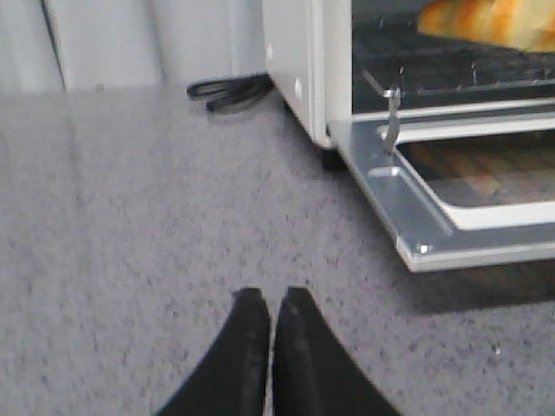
(1) I want the depth gap: how far behind the spot at pixel column 34, row 375 is the spot at pixel column 29, row 285 (m)? Number only.
Solution: 0.056
(2) What distance is the spot at pixel column 511, row 161 from the camera at (m)? Number only.
Solution: 0.415
(3) The spot at pixel column 358, row 97 vs the spot at pixel column 467, row 291: is the first one nearer the camera?
Solution: no
(4) Distance of the spot at pixel column 34, row 291 from the lens (m)? Number only.
Solution: 0.295
(5) Say the depth of the spot at pixel column 17, row 330. I need it in m. Number only.
Solution: 0.269
(6) Next, the distance between the spot at pixel column 34, row 375 and the spot at pixel column 17, row 330. I need it in m. Number only.
Solution: 0.033
